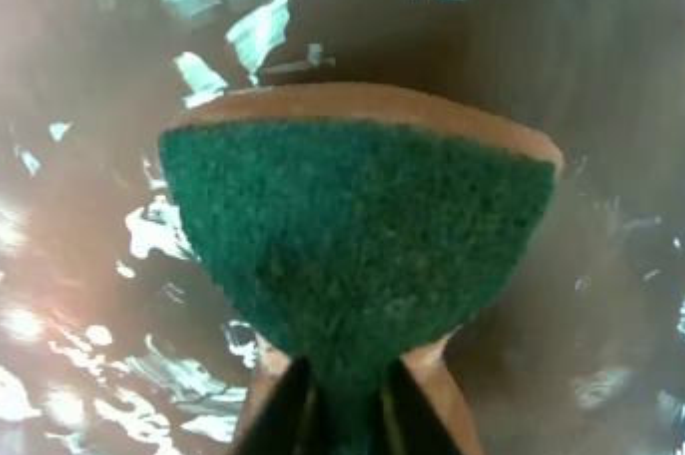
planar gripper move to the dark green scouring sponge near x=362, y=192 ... 0.2 cm right / 3.4 cm up
